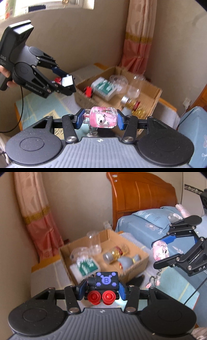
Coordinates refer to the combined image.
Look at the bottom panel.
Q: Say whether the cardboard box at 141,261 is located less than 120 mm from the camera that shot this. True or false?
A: False
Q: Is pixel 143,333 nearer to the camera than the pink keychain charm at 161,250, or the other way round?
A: pixel 143,333
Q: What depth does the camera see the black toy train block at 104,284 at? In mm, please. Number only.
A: 131
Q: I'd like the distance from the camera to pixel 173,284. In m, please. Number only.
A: 0.280
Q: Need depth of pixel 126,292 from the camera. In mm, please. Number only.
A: 105
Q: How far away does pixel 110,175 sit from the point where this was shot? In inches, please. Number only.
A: 29.7
